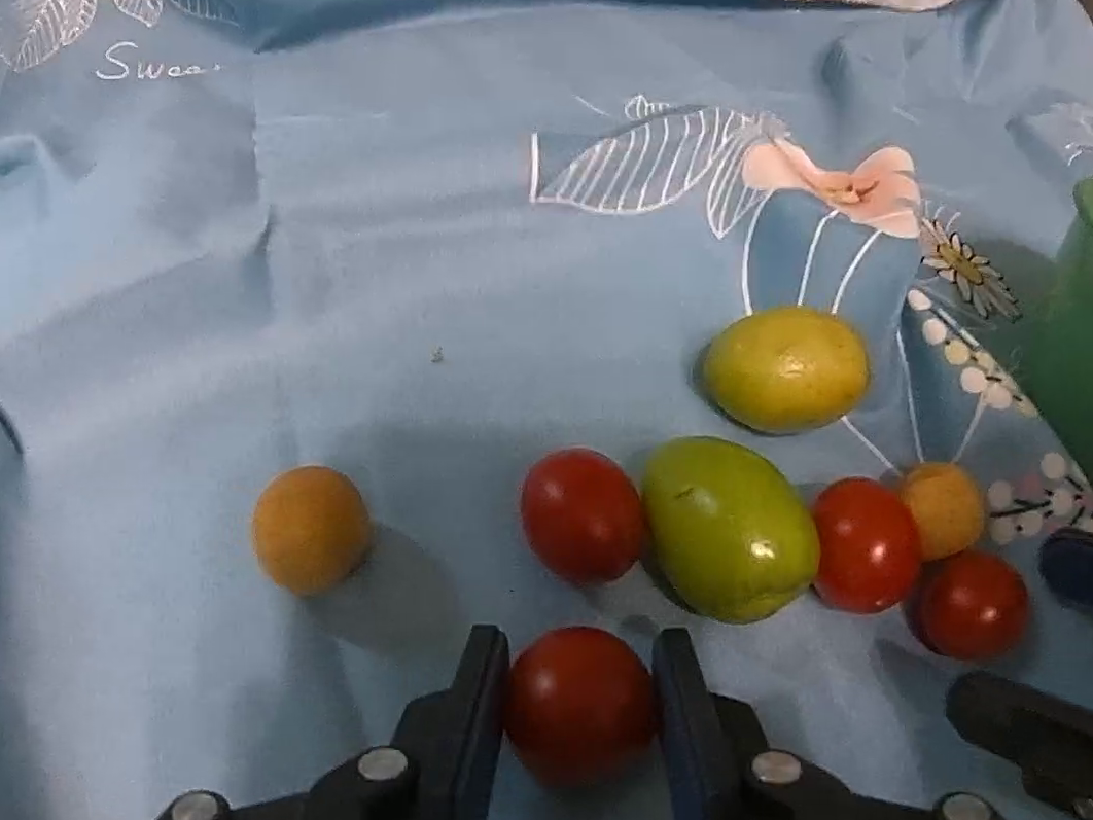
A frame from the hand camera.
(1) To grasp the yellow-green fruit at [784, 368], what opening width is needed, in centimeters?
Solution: 3.3 centimeters
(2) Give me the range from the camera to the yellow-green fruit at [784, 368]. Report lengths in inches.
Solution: 5.9 inches
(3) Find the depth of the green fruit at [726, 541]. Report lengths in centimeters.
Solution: 12.2 centimeters
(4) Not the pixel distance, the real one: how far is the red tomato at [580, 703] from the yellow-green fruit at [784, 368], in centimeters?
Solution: 9.6 centimeters
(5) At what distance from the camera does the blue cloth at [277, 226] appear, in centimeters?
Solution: 14.9 centimeters
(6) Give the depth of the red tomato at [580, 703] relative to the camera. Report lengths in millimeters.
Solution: 102 millimeters
